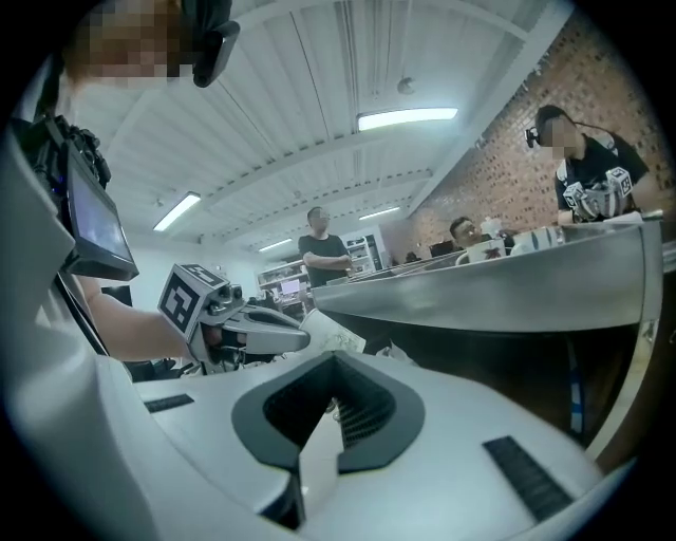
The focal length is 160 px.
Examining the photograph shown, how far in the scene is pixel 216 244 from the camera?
3153mm

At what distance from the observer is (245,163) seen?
1.589 m

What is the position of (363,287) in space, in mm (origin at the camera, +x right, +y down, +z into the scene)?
(50, 39, 312)

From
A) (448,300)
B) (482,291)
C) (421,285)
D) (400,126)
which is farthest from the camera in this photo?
(400,126)

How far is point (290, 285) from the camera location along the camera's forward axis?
147.59 inches

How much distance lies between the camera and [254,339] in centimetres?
16.5

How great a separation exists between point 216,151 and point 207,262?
2.563 metres

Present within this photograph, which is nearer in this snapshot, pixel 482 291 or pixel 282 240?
pixel 482 291

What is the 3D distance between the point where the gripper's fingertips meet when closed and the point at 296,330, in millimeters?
100

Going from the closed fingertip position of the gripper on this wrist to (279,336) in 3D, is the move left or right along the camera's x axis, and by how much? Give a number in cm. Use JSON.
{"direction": "left", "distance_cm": 6.4}

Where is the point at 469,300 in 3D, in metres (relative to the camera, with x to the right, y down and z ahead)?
(0.145, 0.036, 0.146)

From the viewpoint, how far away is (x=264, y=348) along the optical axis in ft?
0.557

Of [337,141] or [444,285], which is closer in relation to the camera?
[444,285]

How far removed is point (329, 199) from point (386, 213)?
1616 millimetres

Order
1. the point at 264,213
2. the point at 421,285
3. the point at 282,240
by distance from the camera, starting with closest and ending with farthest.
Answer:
1. the point at 421,285
2. the point at 264,213
3. the point at 282,240

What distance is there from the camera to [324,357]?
0.098m

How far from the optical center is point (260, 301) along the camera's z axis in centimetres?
292.1

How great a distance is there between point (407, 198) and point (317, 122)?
3069 mm

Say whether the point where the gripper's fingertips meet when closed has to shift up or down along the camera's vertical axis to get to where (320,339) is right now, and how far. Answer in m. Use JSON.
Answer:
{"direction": "down", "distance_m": 0.041}

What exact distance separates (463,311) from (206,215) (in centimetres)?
344.2

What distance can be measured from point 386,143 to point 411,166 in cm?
94.7

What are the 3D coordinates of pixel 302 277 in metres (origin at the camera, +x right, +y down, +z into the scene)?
(-0.867, 0.215, 3.742)

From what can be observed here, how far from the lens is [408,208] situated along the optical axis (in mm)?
3795

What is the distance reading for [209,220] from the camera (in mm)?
2479

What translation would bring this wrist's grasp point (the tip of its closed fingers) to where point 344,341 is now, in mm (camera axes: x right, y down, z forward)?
(15, 46, 97)

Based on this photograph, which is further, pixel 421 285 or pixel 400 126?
pixel 400 126

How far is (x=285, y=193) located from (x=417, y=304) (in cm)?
290.7
